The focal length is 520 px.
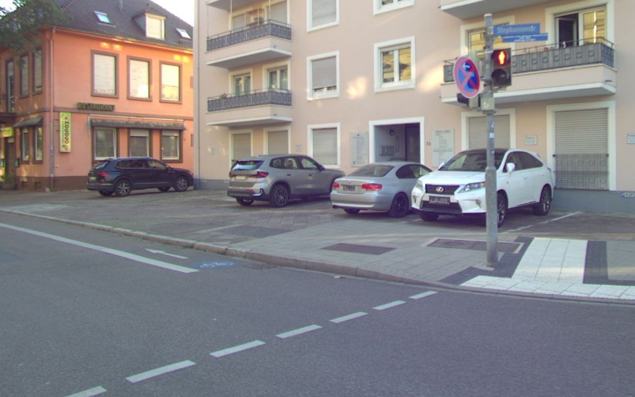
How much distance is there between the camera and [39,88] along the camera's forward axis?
27.7m

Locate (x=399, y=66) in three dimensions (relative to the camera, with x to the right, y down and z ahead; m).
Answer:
(2.83, -4.45, 17.54)

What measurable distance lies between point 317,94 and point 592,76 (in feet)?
34.9

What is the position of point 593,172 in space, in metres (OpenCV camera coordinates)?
(7.31, -0.65, 13.34)

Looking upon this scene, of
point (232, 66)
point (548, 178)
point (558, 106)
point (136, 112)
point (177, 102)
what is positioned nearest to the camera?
point (548, 178)

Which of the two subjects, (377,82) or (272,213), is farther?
(377,82)

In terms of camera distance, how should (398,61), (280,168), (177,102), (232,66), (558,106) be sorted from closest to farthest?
(558,106) < (280,168) < (398,61) < (232,66) < (177,102)

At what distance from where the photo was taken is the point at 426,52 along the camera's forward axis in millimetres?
16516

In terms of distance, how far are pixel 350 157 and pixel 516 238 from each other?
10.2 m

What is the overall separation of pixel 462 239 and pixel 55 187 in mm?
24102

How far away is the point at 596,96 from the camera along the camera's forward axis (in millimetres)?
13077

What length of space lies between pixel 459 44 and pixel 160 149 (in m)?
21.2

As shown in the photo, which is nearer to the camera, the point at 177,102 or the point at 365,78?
the point at 365,78

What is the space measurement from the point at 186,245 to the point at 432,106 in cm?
943

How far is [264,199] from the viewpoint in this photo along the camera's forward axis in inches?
614

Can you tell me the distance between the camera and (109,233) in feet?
42.9

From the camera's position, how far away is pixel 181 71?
3235 centimetres

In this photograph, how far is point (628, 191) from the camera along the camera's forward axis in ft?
41.8

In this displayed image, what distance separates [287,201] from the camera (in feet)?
52.8

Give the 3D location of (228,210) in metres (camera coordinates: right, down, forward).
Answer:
(-2.72, 0.35, 16.12)

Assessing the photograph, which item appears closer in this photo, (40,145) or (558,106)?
(558,106)

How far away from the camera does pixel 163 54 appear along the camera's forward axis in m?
31.5

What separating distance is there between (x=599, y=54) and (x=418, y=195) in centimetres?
563
